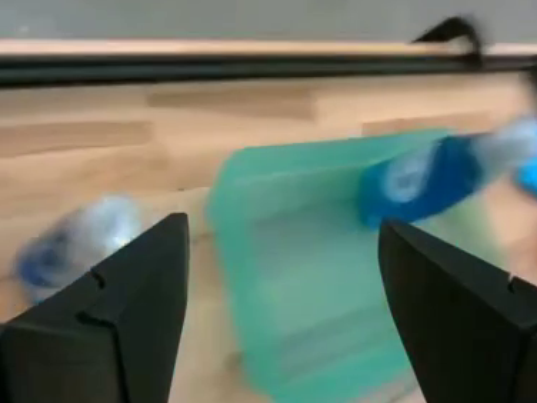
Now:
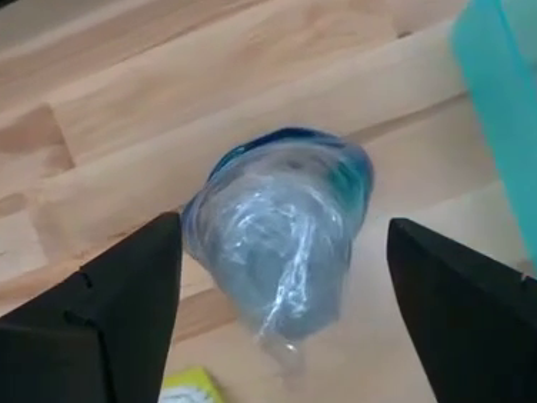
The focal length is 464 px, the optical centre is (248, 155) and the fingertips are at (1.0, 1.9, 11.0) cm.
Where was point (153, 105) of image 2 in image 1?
out of view
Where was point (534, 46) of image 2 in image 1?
[251, 212]
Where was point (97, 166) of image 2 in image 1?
out of view
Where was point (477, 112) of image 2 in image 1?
[220, 246]
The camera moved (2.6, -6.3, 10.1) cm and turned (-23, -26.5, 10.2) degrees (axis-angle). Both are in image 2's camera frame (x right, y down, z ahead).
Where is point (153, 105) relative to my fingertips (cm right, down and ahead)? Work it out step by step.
Match in image 1: out of view, so can't triangulate
Estimated depth ~ 24.9 cm
Right of the camera = (x - centre x) * depth / focal length = (153 - 248) * 24.9 / 464 = -5.1 cm
Down from the camera = (y - centre y) * depth / focal length = (105 - 155) * 24.9 / 464 = -2.7 cm
Offset = (right, down, depth) - fingertips = (-5.1, -2.7, 24.9) - (1.0, 1.9, 11.0) = (-6.1, -4.6, 13.9) cm
Is that point where the fingertips would close? no
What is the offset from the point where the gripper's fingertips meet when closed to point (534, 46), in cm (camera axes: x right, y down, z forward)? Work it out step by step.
Match in image 1: (251, 212)
Lens distortion: small
Corrected for the turn = (251, 212) rotated by (23, 26.5, -10.2) degrees = (483, -9)
Parallax in y = -9 - 46 = -55 px
Pixels from centre = -9 - 155 = -164 px
Depth = (focal length * move down - pixels from centre * move ahead) / parallax = (464 * (-6.3) - (-164) * 10.1) / (-55) = (-2923.2 - (-1656.4)) / (-55) = -1266.8 / (-55) = 23.0 cm
Right of the camera ~ 14.4 cm
Down from the camera ~ -5.4 cm
Offset = (right, down, depth) - fingertips = (14.4, -5.4, 23.0) - (1.0, 1.9, 11.0) = (13.4, -7.3, 12.0) cm
Is that point where the fingertips would close? no
